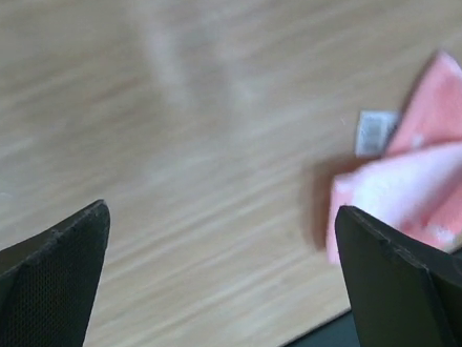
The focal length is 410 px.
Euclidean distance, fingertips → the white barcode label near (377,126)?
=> 17.1 cm
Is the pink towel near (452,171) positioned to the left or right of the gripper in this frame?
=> right
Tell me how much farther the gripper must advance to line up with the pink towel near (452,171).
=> 10.1 cm
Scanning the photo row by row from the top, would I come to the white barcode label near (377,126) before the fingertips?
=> yes
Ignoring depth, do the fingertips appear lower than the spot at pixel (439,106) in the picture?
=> yes
